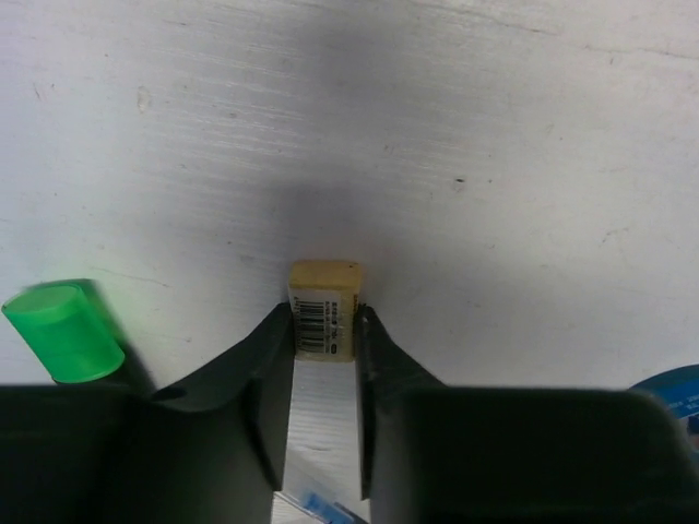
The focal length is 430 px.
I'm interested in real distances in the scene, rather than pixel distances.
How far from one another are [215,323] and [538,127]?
4.76 inches

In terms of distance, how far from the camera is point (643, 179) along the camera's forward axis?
122 mm

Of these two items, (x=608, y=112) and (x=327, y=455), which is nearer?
(x=608, y=112)

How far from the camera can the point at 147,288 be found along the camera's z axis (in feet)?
0.480

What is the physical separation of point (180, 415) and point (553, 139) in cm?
11.5

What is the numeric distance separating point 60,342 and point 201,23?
0.109 meters

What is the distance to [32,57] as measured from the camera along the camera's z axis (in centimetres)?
10.8

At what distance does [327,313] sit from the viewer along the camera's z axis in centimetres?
13.6

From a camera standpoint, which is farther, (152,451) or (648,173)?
(648,173)

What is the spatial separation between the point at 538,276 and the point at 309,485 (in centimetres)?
14.6

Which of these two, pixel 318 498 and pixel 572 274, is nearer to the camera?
pixel 572 274

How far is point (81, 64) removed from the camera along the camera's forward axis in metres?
0.109

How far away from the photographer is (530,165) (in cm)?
12.1

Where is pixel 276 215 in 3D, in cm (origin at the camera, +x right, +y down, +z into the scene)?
(-2.0, -1.5, 13.1)

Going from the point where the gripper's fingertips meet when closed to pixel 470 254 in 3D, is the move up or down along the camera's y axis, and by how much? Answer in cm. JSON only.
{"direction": "up", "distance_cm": 2.0}

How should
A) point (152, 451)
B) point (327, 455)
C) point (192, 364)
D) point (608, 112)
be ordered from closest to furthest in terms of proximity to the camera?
point (152, 451), point (608, 112), point (192, 364), point (327, 455)

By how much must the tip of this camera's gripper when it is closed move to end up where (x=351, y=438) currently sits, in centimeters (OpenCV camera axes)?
(1.0, 5.9, 3.8)

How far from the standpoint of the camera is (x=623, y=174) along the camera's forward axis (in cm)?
12.1

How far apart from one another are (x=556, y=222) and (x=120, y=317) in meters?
0.150

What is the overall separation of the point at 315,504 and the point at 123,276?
0.144m

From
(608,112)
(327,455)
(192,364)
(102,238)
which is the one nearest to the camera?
(608,112)

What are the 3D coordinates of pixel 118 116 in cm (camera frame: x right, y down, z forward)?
(-6.0, -4.1, 11.5)

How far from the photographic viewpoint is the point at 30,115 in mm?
116

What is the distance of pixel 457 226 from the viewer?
0.431 feet

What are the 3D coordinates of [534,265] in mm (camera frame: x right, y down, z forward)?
(63, 0, 138)

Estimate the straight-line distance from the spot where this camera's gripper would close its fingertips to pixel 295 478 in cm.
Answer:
10.3

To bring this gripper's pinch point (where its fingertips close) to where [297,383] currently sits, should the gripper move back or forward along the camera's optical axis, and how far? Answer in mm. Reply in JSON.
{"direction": "forward", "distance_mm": 21}
